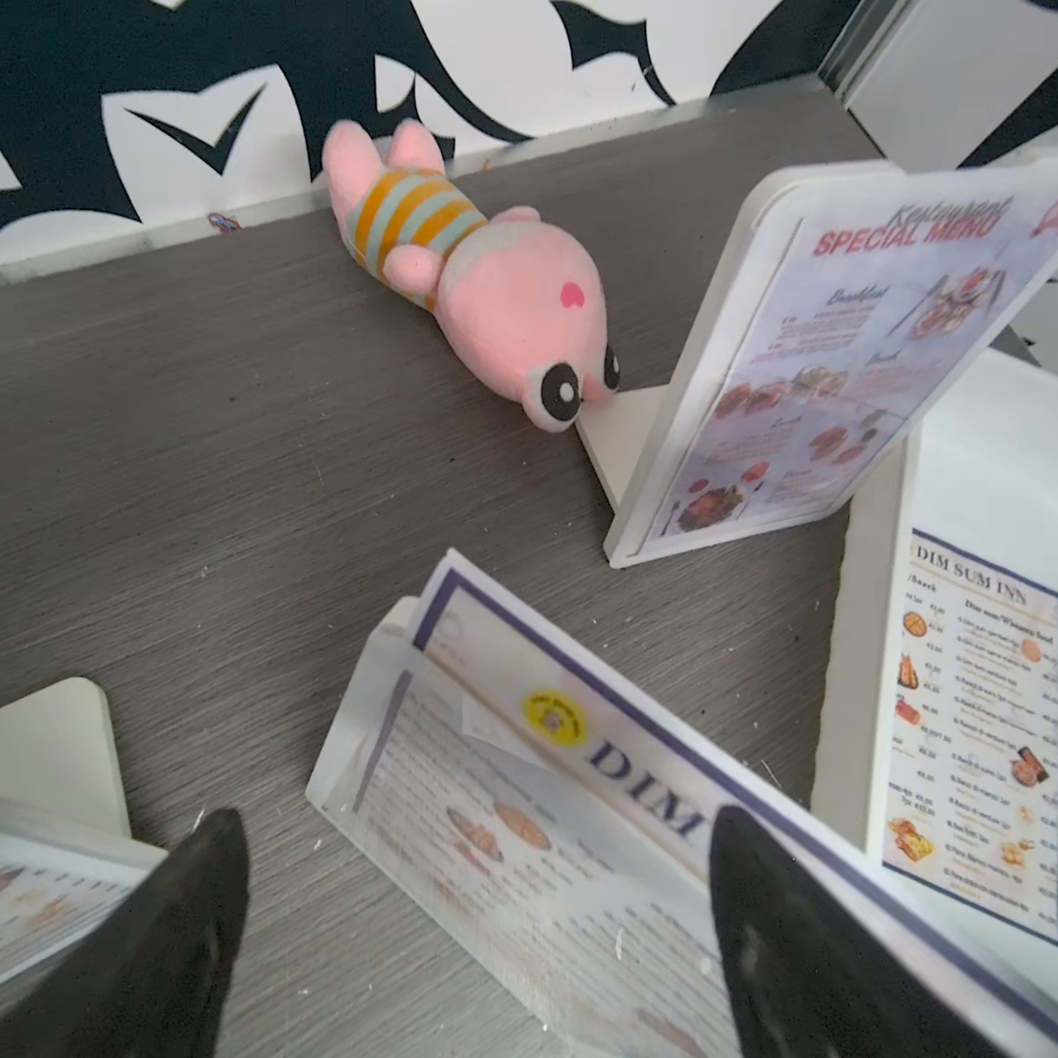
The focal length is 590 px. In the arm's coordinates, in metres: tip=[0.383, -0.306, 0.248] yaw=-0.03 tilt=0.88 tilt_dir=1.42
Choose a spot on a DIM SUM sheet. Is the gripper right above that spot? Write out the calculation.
DIM SUM sheet: at (558, 725)
Going straight down, the gripper lands at: (424, 813)
Error right in the image ≈ 0.020 m
Error up in the image ≈ 0.018 m
Image right, in the arm's axes = (cos(yaw), sin(yaw)) = (cos(-0.03), sin(-0.03)) = (1.000, -0.030)
Image up, in the arm's axes = (-sin(yaw), cos(yaw)) = (0.030, 1.000)
Move = error right × image right + error up × image up = 0.020 × (1.000, -0.030) + 0.018 × (0.030, 1.000) = (0.021, 0.017) m
Goal = tip + move = (0.383, -0.306) + (0.021, 0.017) = (0.404, -0.289) m
Length of the move = √(0.021² + 0.017²) = 0.027 m
Lined up (within 0.02 m)? 0.027 ≥ 0.02, so no
